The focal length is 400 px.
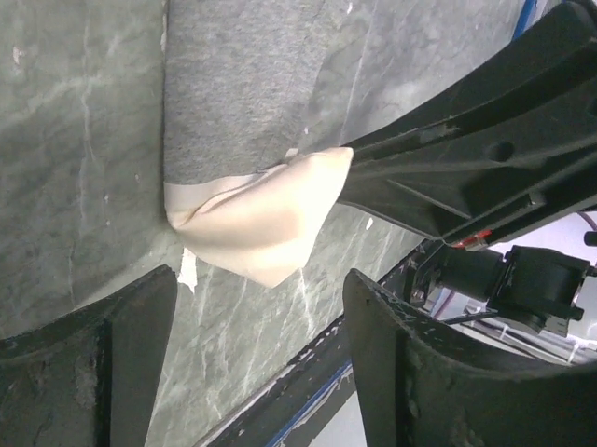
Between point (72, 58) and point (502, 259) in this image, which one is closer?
point (72, 58)

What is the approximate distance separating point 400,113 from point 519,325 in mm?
281

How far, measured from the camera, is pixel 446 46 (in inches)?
13.24

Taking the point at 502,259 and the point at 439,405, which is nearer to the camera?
the point at 439,405

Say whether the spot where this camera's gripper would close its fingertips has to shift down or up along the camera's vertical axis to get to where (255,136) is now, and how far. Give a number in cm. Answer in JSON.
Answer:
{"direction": "up", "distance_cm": 5.6}

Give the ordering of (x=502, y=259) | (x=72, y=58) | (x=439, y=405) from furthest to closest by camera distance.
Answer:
(x=502, y=259)
(x=72, y=58)
(x=439, y=405)

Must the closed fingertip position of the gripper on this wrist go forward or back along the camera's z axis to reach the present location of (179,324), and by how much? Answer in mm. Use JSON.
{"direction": "forward", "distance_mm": 38}

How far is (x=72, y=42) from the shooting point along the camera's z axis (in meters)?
0.114

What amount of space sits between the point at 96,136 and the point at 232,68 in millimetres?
57

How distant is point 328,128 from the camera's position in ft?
0.775

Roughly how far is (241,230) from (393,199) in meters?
0.077

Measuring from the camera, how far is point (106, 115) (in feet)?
0.422

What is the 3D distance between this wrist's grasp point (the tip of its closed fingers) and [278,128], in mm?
71

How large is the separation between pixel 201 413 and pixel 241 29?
0.644 feet

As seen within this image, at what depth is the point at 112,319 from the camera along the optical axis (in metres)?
0.090

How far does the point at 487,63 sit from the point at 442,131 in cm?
3.2

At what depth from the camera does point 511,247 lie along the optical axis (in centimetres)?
50.8

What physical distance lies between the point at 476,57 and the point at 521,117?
286 mm

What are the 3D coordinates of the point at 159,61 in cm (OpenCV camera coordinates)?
(-4.9, -5.7, 13.8)

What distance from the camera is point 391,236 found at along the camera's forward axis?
0.369 meters

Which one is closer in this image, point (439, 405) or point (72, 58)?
point (439, 405)

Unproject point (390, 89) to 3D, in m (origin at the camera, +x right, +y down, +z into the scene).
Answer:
(0.063, -0.092, 0.281)

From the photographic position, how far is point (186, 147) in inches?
5.80

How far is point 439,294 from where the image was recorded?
518mm

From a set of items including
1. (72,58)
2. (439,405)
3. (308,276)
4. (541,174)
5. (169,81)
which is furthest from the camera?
(308,276)

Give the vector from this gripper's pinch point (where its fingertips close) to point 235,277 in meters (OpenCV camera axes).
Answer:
(-0.018, 0.010, 0.061)

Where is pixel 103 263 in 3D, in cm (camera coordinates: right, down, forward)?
(-7.2, 1.5, 14.4)
